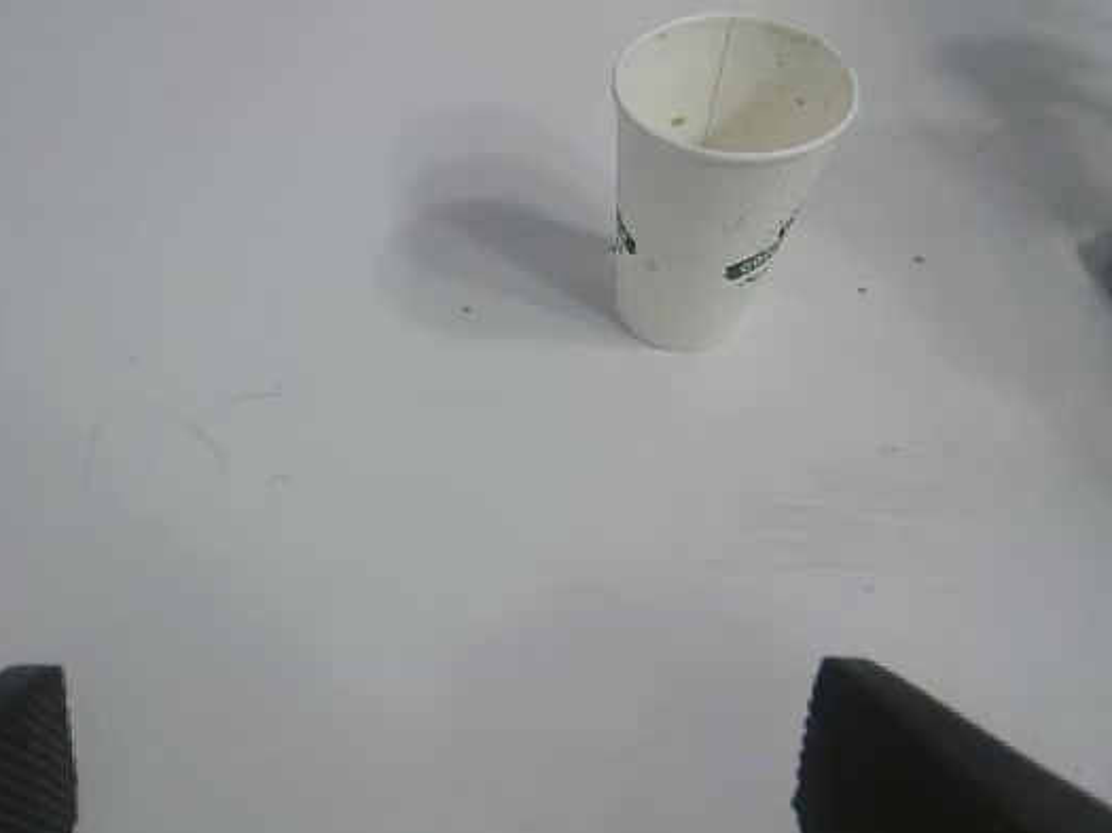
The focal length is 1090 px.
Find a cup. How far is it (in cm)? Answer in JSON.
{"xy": [738, 104], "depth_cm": 47.2}
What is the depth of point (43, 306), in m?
0.510
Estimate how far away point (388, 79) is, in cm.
60.8
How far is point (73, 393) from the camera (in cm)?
48.1
